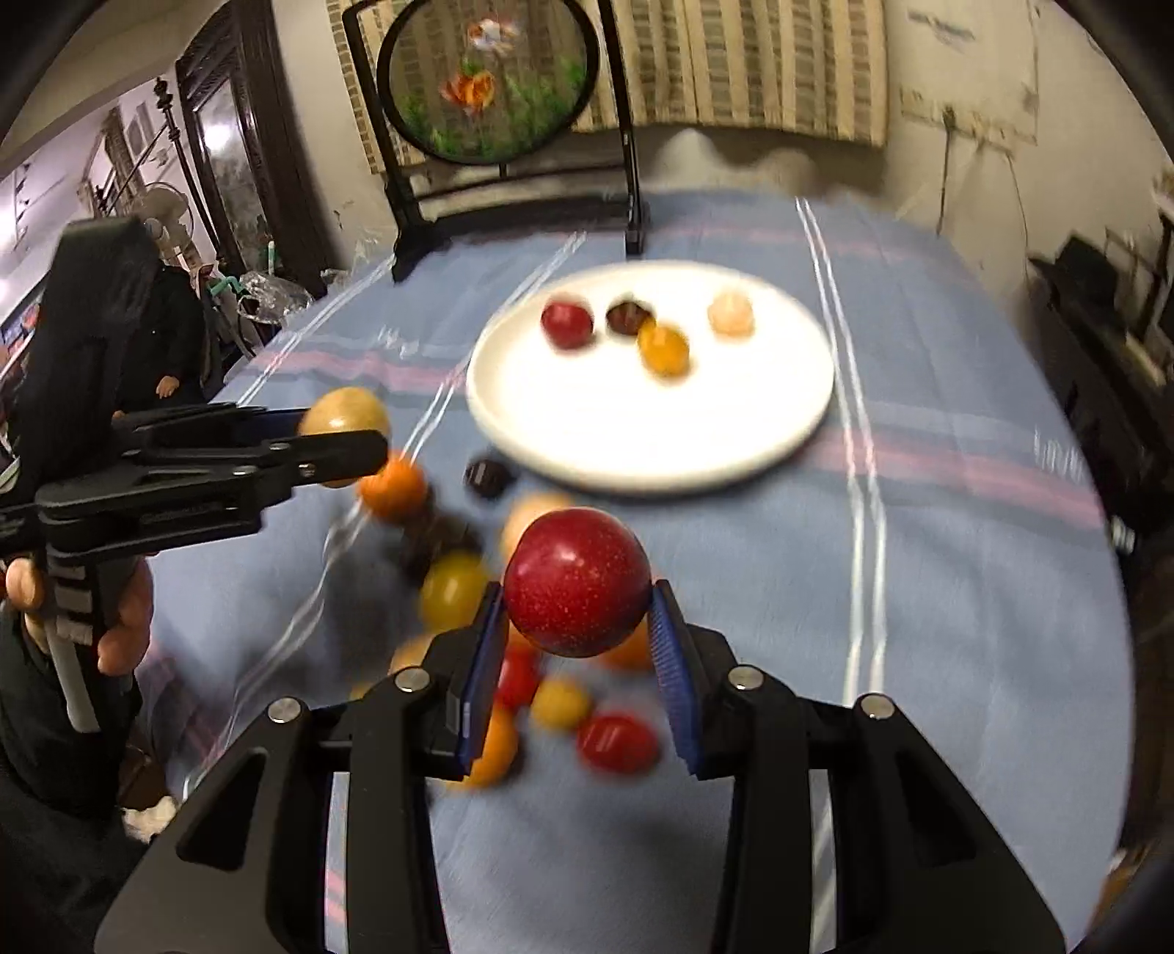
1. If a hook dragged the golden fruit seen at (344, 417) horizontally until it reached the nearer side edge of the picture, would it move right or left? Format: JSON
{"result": "left"}
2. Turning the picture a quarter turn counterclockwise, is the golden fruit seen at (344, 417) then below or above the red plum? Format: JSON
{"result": "below"}
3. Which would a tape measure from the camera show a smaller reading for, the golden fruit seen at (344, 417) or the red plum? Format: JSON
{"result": "the red plum"}
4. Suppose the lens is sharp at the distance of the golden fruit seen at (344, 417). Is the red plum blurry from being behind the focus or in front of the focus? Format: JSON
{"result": "in front of the focus"}
